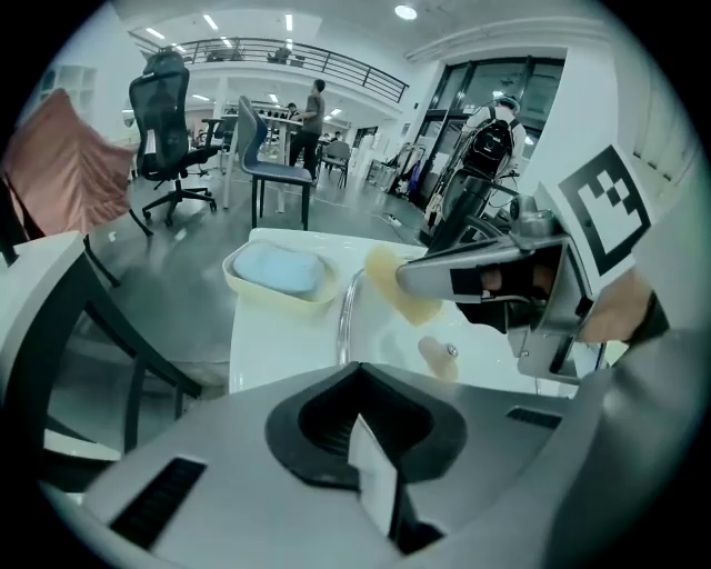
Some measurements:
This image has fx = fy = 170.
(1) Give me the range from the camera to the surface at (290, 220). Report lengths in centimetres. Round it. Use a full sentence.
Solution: From the viewpoint of this photo, the surface at (290, 220) is 126 centimetres away.
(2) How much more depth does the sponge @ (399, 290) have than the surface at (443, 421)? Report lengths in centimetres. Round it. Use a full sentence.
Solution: The distance from the camera to the sponge @ (399, 290) exceeds that to the surface at (443, 421) by 12 centimetres.
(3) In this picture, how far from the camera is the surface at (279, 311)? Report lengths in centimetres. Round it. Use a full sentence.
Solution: From where the picture was taken, the surface at (279, 311) is about 14 centimetres away.
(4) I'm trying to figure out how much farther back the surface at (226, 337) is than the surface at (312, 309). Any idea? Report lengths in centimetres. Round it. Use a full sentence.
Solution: Depth-wise, the surface at (226, 337) exceeds the surface at (312, 309) by 40 centimetres.
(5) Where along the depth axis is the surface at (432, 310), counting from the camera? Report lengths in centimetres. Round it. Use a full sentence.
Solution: In camera coordinates, the surface at (432, 310) has a depth of 15 centimetres.
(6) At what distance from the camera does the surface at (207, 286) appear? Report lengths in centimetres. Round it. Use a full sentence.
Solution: The surface at (207, 286) appears at a camera distance of 64 centimetres.
